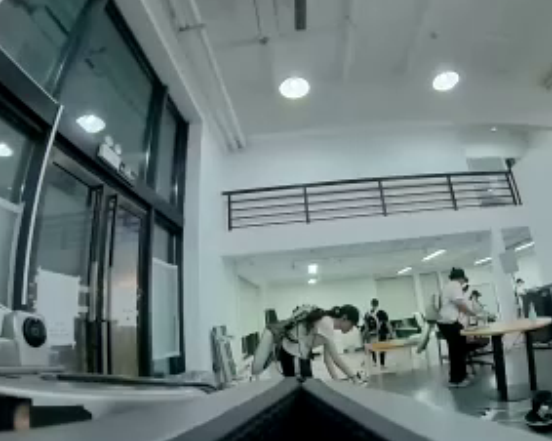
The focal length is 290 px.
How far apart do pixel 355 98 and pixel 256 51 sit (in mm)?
2403

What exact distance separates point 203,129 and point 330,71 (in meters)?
2.972

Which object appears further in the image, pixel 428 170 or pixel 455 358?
pixel 428 170

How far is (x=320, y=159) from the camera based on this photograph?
6.010m

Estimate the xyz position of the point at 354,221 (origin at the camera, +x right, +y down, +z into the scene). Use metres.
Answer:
(1.448, 0.009, 5.361)

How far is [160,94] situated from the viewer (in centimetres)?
407.4

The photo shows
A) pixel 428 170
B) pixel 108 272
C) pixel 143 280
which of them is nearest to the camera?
pixel 108 272

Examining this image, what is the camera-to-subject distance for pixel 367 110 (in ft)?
19.827

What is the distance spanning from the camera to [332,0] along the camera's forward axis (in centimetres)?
433.5

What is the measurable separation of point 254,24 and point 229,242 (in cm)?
386.5

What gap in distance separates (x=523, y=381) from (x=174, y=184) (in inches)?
219.24

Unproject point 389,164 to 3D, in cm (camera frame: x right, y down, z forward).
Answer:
(232.2, -117.5, 579.7)

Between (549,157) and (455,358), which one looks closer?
(455,358)

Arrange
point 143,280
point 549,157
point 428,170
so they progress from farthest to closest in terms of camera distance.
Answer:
1. point 428,170
2. point 549,157
3. point 143,280

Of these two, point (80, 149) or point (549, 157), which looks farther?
point (549, 157)

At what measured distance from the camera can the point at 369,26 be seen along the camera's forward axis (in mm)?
4814

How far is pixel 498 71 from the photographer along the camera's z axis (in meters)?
5.300

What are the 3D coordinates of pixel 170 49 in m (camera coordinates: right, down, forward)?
(-1.452, -2.325, 3.674)

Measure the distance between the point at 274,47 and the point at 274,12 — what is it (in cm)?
89.5

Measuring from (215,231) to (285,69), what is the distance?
3510 mm

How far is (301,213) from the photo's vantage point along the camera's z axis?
5.655m

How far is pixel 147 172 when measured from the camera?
3.690m

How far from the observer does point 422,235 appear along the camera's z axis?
5108 millimetres
